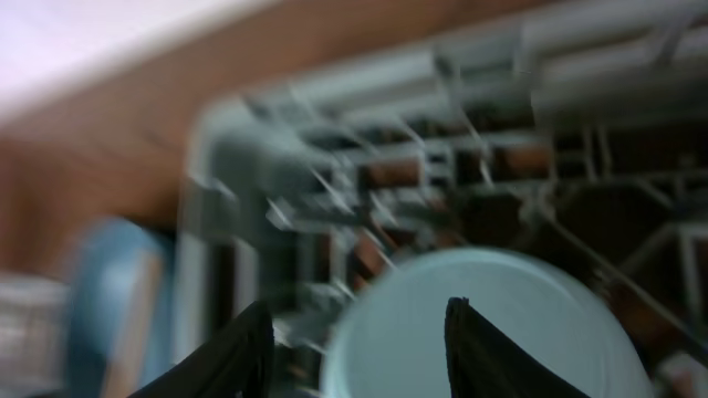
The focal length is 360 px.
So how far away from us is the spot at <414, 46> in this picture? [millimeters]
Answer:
Somewhere near 241 mm.
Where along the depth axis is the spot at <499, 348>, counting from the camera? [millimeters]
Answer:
About 66 mm from the camera.
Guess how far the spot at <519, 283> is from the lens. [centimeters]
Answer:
Maybe 12.9 cm.
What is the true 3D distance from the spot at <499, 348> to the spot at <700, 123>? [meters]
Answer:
I get 0.167 m.
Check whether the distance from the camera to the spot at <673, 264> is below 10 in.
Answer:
Yes
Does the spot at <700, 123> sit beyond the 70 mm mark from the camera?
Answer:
Yes
